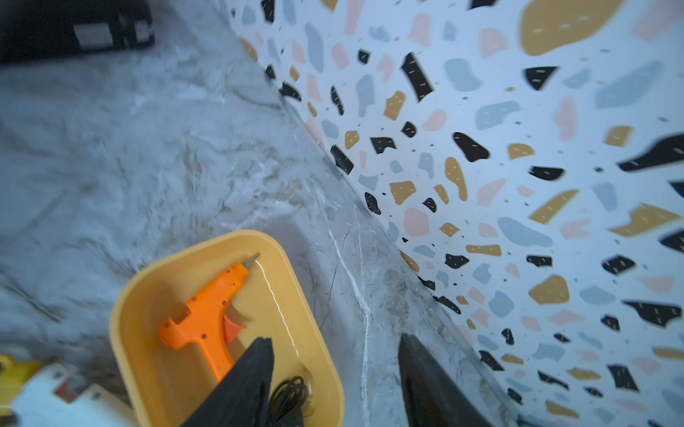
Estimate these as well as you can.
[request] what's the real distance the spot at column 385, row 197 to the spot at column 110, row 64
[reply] 43.0 cm
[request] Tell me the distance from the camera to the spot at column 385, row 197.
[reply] 43.8 cm
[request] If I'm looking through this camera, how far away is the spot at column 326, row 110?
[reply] 41.2 cm
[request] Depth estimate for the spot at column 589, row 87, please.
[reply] 21.7 cm
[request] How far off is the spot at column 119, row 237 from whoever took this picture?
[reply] 26.6 cm
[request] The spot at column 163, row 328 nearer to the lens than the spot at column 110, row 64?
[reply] yes
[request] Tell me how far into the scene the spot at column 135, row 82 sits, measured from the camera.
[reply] 31.8 cm
